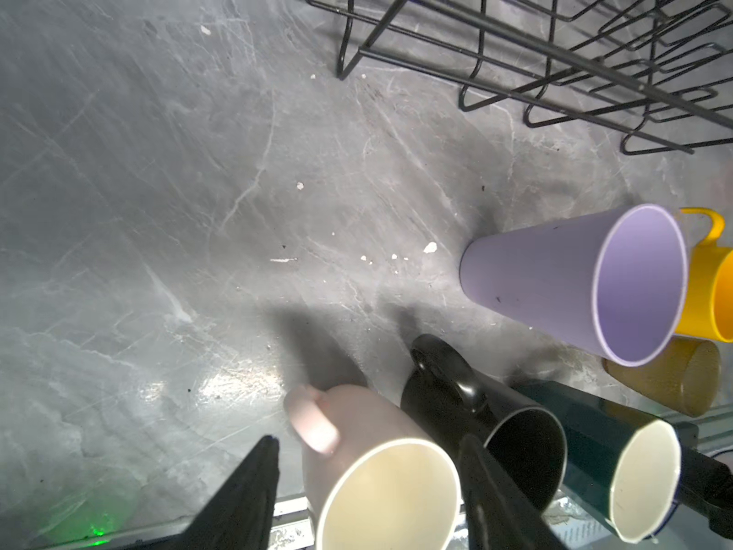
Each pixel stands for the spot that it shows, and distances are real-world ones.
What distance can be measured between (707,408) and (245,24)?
518mm

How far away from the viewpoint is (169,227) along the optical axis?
0.20 meters

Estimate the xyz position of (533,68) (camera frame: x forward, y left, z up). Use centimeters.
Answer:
(29.3, -16.0, 18.4)

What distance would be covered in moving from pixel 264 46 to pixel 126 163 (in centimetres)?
11.4

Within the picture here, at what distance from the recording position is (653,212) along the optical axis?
0.567 ft

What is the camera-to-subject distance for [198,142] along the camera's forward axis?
0.661 feet

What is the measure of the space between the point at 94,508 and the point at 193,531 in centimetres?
21.4

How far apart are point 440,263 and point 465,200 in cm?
5.9

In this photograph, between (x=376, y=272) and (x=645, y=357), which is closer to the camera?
(x=645, y=357)

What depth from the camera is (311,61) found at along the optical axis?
22.2 centimetres

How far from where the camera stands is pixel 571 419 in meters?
0.24

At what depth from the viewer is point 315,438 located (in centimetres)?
15.1

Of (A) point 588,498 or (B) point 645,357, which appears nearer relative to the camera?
(B) point 645,357

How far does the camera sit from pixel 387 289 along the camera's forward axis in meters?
0.26

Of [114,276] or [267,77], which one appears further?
[267,77]

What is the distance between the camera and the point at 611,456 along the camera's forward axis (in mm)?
209

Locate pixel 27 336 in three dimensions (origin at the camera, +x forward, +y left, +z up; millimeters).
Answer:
(179, 195, -33)
